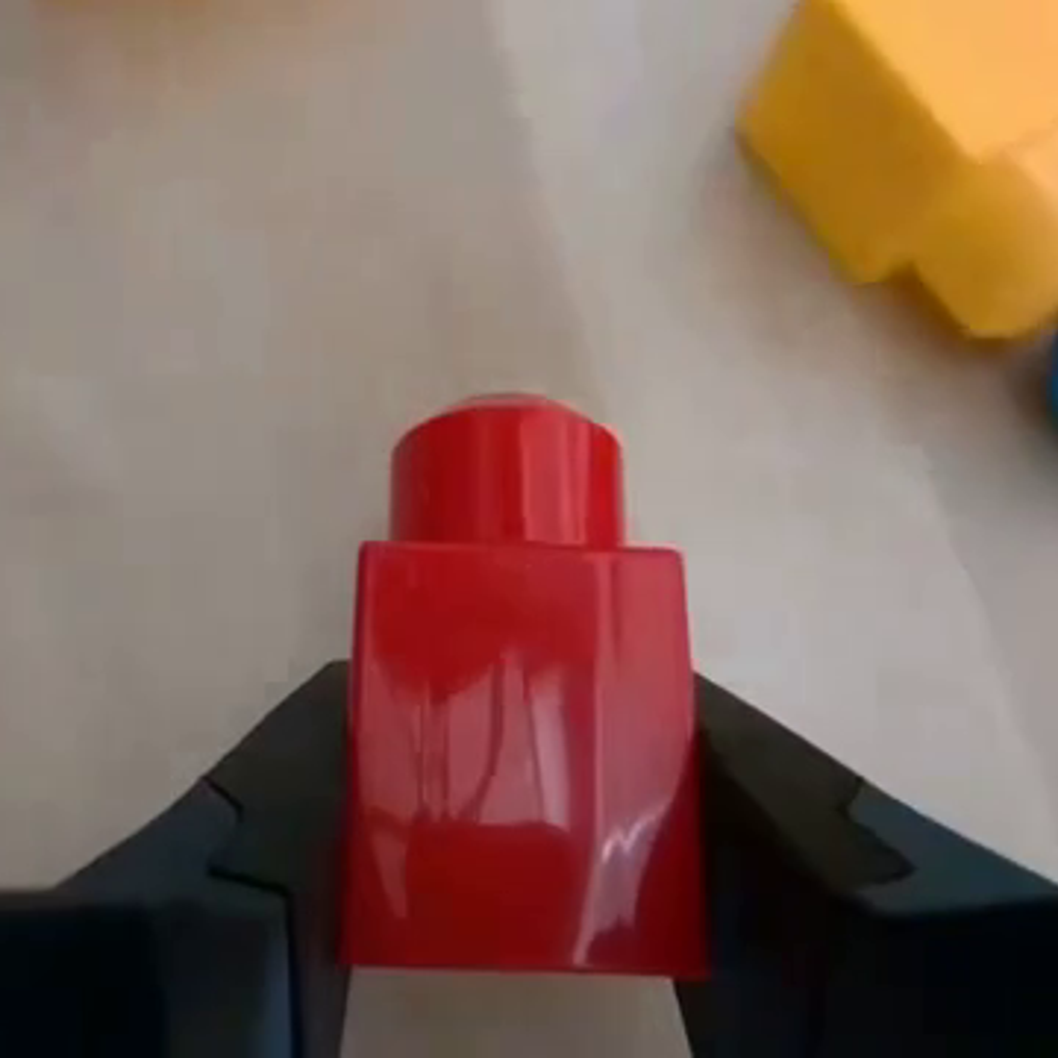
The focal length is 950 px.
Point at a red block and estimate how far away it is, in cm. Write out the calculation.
Pixel: (518, 721)
Edge pixels: (522, 967), (541, 400)
Span in the image = sqrt((541 - 522)^2 + (967 - 400)^2) = 567 px
True span ≈ 5.2 cm
Distance = focal length * true span / span in the image = 950 * 5.2 / 567 = 8.7 cm
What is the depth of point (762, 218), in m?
0.155
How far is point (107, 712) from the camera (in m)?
0.126
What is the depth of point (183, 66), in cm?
16.2
